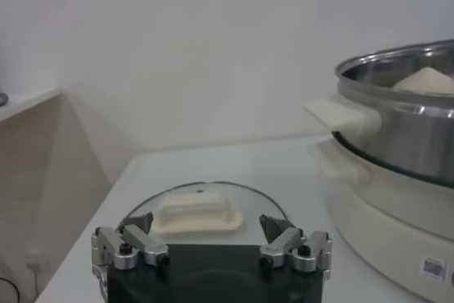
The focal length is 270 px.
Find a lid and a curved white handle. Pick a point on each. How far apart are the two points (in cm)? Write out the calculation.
Lid: pixel (207, 212), depth ≈ 39.4 cm
Curved white handle: pixel (346, 117), depth ≈ 25.5 cm
Offset across the image ≈ 17.5 cm
Depth offset = 39.4 − 25.5 = 13.9 cm
Total distance = √(offset across the image² + depth offset²) = √(17.5² + 13.9²) = 22.3 cm
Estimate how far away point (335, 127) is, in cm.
25.4
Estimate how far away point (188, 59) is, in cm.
63.8
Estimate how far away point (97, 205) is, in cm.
86.5
